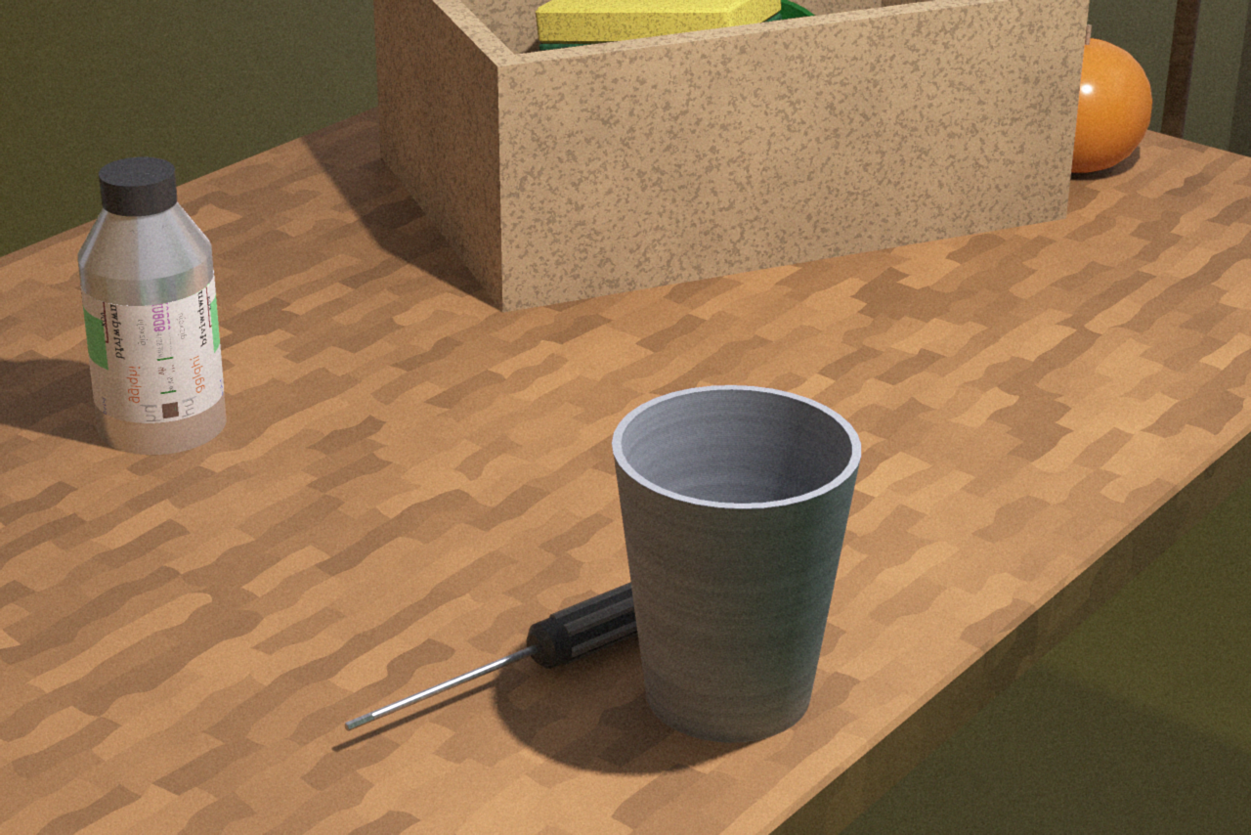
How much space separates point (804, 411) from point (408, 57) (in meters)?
0.436

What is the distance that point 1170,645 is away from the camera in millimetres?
2254

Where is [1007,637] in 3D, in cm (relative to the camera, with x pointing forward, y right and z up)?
(86.3, 14.0, -8.1)

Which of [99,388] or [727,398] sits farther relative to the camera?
[99,388]

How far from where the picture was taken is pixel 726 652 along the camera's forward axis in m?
0.777

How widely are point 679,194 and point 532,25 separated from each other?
18.9cm

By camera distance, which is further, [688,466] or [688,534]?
[688,466]

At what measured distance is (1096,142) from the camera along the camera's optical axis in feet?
3.943

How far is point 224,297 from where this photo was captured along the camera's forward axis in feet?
3.609

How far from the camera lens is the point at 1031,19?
1.123 meters

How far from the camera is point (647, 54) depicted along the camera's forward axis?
105.5 centimetres

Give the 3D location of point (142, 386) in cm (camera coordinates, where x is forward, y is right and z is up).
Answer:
(95.5, -19.6, 1.3)

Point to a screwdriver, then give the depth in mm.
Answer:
[547, 643], 828 mm

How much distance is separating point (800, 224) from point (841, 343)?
8.9 centimetres

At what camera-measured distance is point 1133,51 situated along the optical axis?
3.698 meters

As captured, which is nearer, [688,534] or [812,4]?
[688,534]

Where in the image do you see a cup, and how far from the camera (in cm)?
(733,562), 75.4 cm

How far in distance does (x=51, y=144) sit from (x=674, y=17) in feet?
7.748

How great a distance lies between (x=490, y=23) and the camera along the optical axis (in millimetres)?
1226
